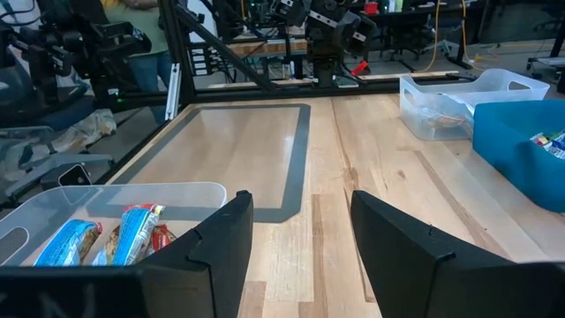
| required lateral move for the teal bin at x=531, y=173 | right |
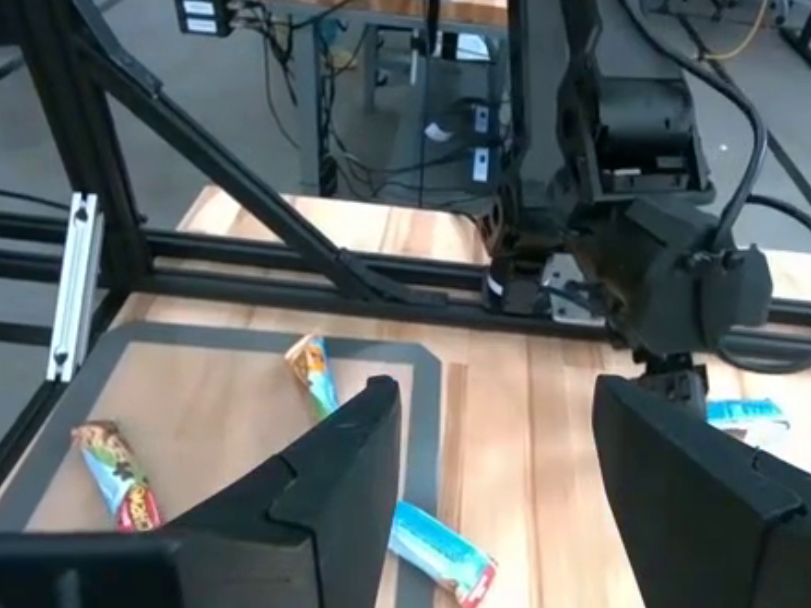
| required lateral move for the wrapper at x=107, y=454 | left |
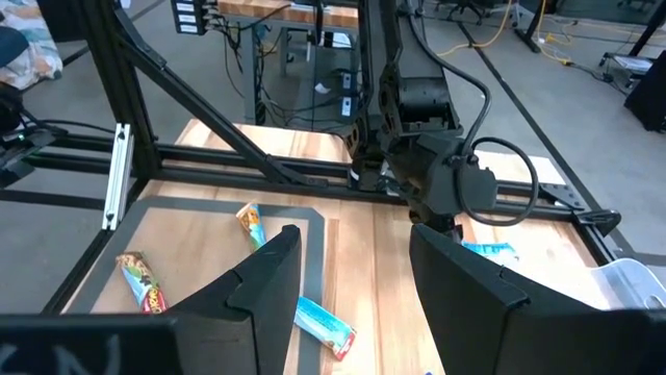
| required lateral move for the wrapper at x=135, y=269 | left |
